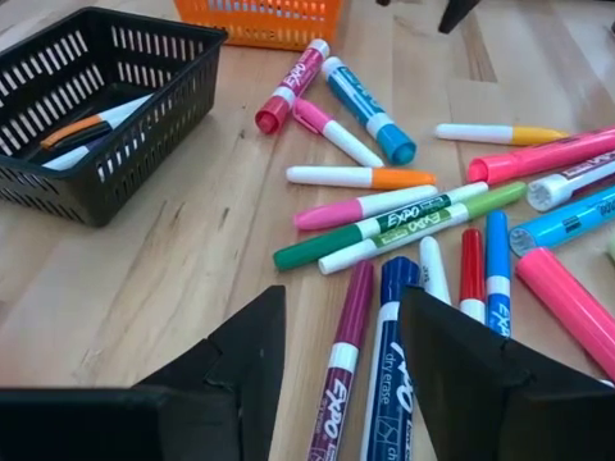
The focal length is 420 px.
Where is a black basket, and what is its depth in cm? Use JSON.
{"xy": [109, 56], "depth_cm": 30.1}
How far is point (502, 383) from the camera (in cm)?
6.1
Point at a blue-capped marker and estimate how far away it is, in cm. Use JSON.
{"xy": [349, 90], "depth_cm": 29.9}
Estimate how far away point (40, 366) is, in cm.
17.4
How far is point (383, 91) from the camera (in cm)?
32.6
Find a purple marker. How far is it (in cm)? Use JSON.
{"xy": [363, 270], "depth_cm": 20.2}
